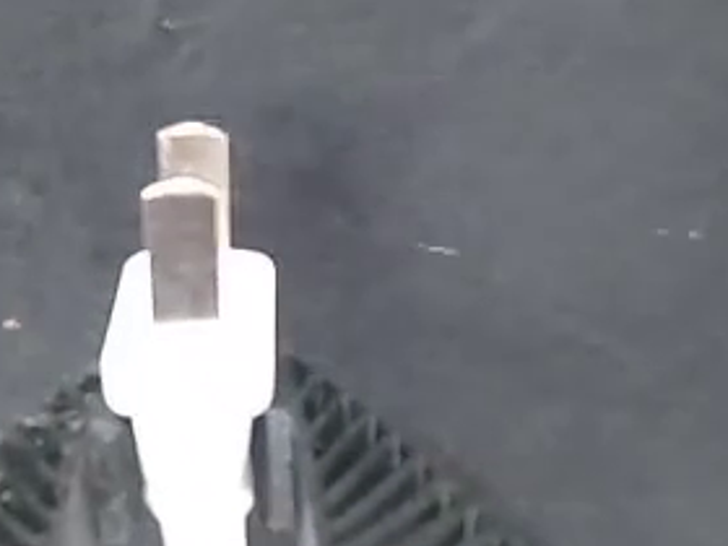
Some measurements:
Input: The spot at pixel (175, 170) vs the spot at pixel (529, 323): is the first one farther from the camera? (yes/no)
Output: no
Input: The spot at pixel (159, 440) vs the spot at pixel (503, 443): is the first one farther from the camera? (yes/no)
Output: no
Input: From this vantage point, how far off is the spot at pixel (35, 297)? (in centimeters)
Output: 12.6
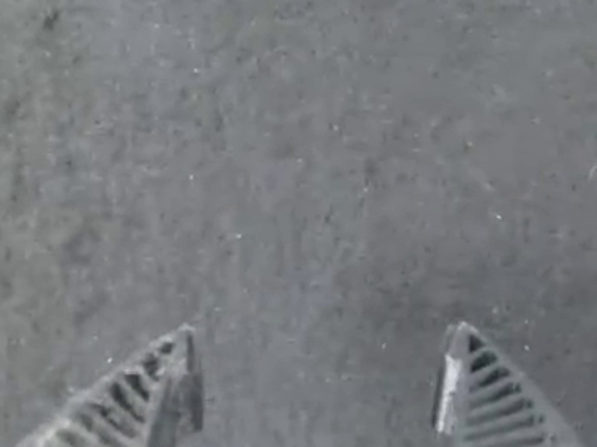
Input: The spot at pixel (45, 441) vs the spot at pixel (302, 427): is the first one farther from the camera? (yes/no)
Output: no
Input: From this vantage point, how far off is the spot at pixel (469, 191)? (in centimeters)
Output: 16.8
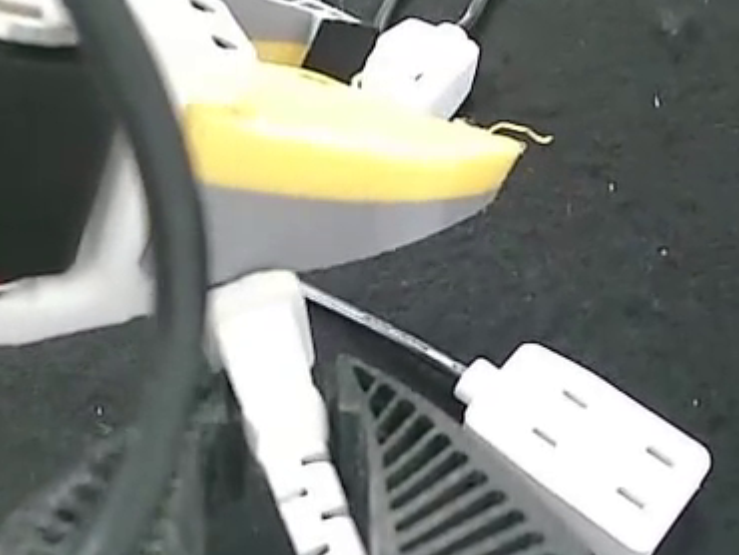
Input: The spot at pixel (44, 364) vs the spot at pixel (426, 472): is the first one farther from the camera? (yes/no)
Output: yes
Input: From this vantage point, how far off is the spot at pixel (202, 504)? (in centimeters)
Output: 10.3
